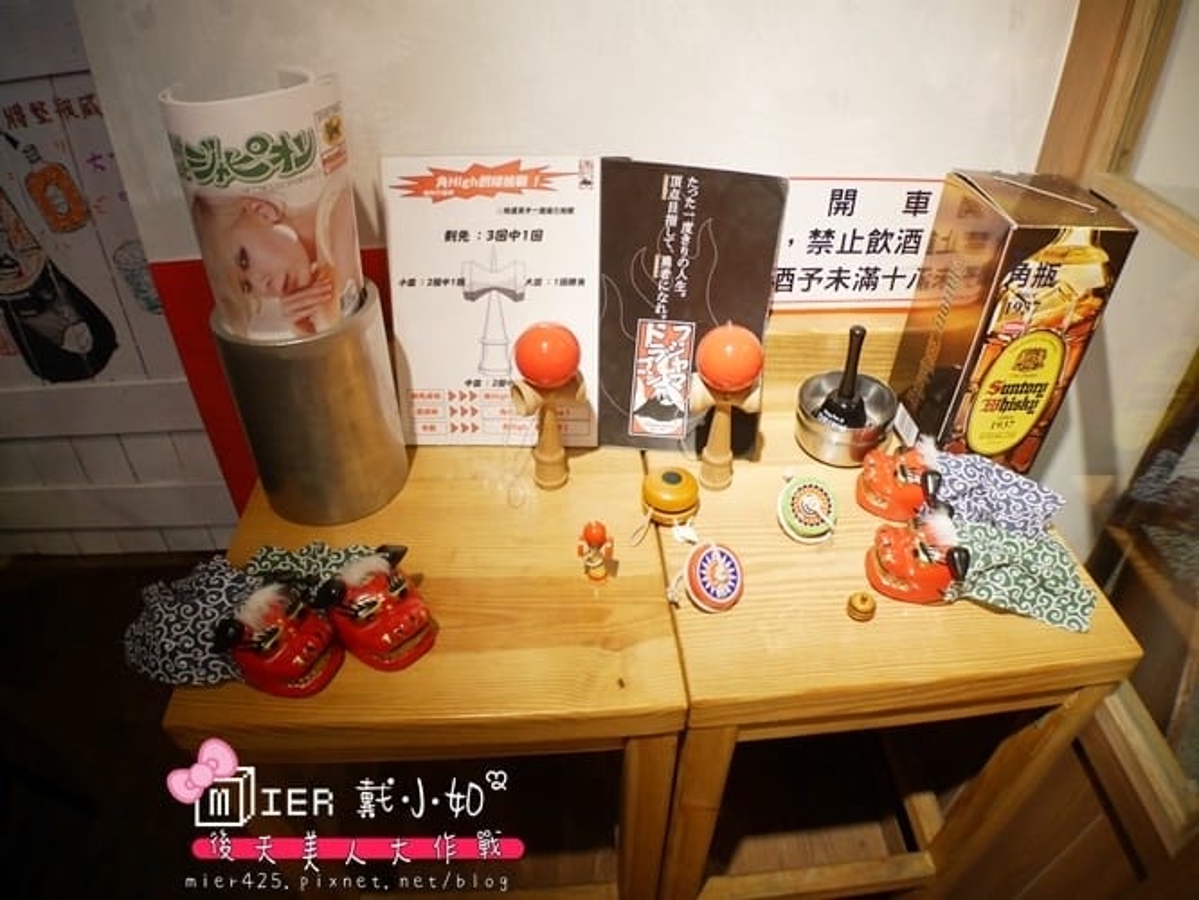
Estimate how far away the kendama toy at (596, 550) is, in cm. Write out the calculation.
Endpoints: (594, 520), (598, 581)
Physical span ≈ 5.5 cm
Apparent span = √((598 - 594)² + (581 - 520)²) = 61 px
Focal length ≈ 830 px
Depth = focal length · physical span / apparent span = 830 · 5.5 / 61 = 74.8 cm
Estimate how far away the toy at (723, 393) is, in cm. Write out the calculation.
Endpoints: (733, 323), (715, 490)
Physical span ≈ 16.4 cm
Apparent span = √((733 - 715)² + (490 - 323)²) = 168 px
Depth = focal length · physical span / apparent span = 830 · 16.4 / 168 = 81.0 cm
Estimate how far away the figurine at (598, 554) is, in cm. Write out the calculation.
Endpoints: (594, 520), (597, 581)
Physical span ≈ 5.5 cm
Apparent span = √((597 - 594)² + (581 - 520)²) = 61 px
Depth = focal length · physical span / apparent span = 830 · 5.5 / 61 = 74.8 cm
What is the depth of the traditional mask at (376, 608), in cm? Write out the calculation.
Endpoints: (353, 558), (403, 669)
Physical span ≈ 10.0 cm
Apparent span = √((403 - 353)² + (669 - 558)²) = 122 px
Depth = focal length · physical span / apparent span = 830 · 10.0 / 122 = 68.0 cm
